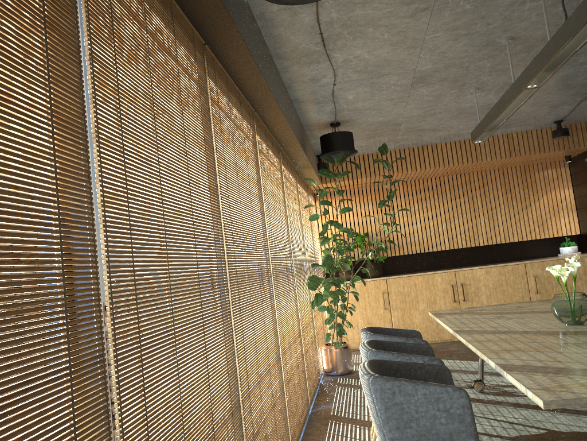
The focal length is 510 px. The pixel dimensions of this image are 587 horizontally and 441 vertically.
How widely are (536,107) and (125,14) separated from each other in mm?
6704

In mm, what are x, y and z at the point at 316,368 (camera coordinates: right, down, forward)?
(303, 1974, 6799)

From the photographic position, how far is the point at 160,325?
6.44ft

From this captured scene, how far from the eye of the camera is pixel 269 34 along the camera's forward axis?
406 cm

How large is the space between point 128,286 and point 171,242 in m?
0.47

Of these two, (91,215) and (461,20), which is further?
(461,20)

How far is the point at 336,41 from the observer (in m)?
4.33

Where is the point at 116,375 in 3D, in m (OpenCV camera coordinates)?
(-0.55, 0.48, 1.59)

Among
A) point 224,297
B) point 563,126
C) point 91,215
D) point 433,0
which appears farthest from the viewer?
point 563,126

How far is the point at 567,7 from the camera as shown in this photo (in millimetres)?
4192

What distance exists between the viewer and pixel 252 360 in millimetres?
3351

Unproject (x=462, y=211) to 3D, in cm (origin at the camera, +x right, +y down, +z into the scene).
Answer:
(329, -17, 986)

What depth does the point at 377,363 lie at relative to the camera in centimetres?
359

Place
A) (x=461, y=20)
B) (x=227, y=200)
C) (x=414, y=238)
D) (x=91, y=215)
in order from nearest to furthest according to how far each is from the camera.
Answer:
(x=91, y=215) → (x=227, y=200) → (x=461, y=20) → (x=414, y=238)

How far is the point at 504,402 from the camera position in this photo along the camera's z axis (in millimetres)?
5270

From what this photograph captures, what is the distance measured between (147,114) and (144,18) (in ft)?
1.50

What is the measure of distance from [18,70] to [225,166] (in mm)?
2014

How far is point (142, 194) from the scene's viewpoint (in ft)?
6.40

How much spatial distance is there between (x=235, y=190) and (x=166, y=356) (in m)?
1.71

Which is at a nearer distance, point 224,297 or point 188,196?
point 188,196

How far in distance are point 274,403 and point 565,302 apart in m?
2.40

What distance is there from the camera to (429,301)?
9.24 metres
